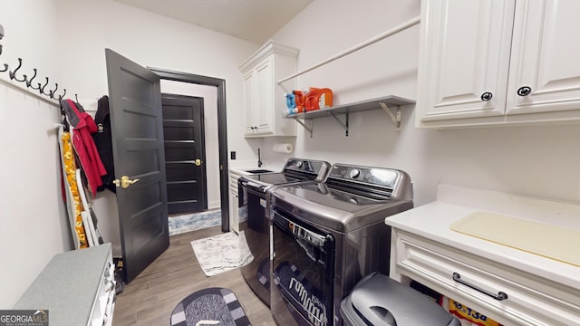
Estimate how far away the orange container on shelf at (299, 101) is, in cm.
202.5
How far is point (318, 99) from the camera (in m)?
1.952
